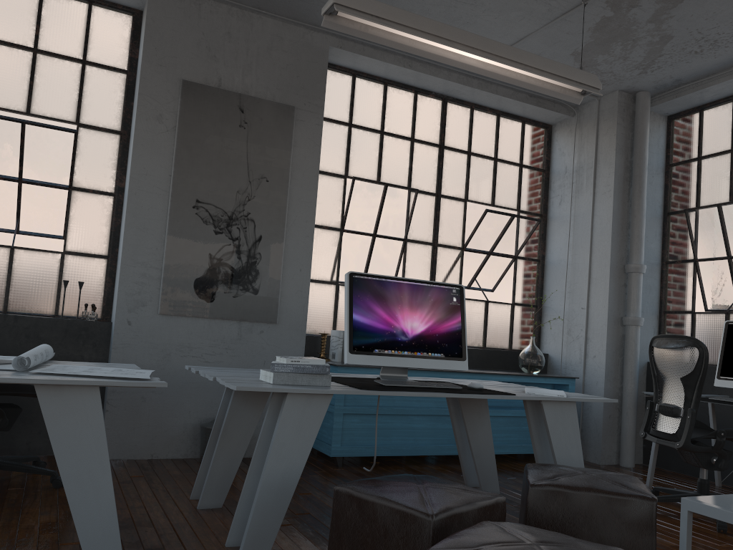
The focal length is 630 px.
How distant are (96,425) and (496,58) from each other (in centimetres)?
289

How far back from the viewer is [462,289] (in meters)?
3.53

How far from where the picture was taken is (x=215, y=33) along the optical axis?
4.56m

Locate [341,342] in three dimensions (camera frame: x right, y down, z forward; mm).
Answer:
(-188, 381, 4836)

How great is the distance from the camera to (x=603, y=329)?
5489 millimetres

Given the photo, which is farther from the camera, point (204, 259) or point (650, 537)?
point (204, 259)

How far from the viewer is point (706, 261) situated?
539cm

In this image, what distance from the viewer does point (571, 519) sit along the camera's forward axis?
2368mm

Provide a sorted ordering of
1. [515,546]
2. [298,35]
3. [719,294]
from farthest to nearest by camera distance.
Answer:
1. [719,294]
2. [298,35]
3. [515,546]

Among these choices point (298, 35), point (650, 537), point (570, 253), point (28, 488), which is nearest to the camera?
point (650, 537)

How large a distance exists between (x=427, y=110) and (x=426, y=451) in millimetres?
2994

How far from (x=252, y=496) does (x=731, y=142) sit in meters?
4.86

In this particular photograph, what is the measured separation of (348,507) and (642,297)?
14.3 ft

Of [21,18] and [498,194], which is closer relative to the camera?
[21,18]

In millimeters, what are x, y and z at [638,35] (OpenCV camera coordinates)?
(1981, -1875, 4627)

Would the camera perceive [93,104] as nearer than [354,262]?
Yes

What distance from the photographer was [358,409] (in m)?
4.50

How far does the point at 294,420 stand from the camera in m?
2.64

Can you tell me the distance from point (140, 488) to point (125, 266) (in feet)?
4.91

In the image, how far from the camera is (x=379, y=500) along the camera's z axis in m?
2.09

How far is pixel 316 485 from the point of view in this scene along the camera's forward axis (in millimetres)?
3884

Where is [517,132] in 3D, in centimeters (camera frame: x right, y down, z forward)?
(146, -156, 617)

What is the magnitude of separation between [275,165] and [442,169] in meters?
1.71
